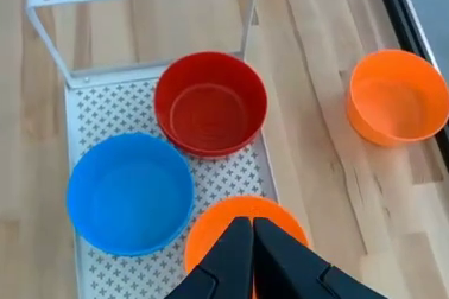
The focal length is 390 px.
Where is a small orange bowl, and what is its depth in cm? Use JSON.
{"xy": [398, 102], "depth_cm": 48.7}
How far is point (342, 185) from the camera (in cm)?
44.8
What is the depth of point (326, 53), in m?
0.508
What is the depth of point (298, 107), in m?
0.479
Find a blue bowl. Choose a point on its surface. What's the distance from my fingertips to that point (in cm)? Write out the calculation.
Where the fingertips would meet: at (261, 239), depth ~ 10.9 cm
Blue bowl: at (132, 179), depth ~ 41.7 cm
Forward = object depth - fingertip depth = 41.7 - 10.9 = 30.8 cm
Right of the fingertips ~ -10.9 cm
Down from the fingertips ~ -1.1 cm
Total distance = sqrt(forward**2 + right**2 + down**2) = sqrt(30.8**2 + (-10.9)**2 + (-1.1)**2) = 32.7 cm
